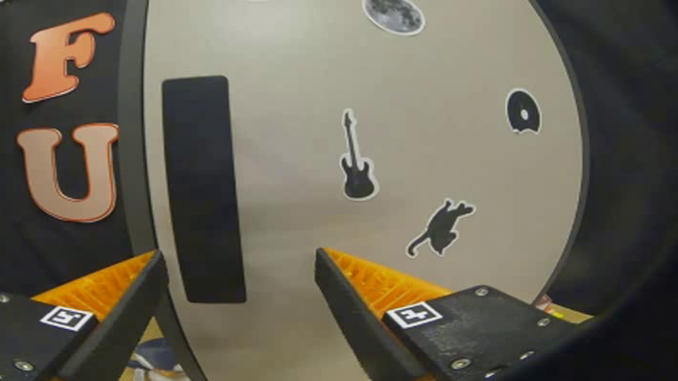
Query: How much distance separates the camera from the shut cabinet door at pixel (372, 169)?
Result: ~17.9 cm
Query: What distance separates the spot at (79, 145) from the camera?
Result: ~41.2 cm
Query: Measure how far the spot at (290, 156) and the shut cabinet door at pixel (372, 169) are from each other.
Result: ~5.2 cm
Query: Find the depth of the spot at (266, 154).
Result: ~16.0 cm
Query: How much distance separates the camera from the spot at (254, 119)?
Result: ~15.5 cm
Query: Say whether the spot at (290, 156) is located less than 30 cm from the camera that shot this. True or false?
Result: true
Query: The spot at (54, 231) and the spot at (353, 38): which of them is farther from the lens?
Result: the spot at (54, 231)
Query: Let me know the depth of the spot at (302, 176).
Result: ~16.8 cm
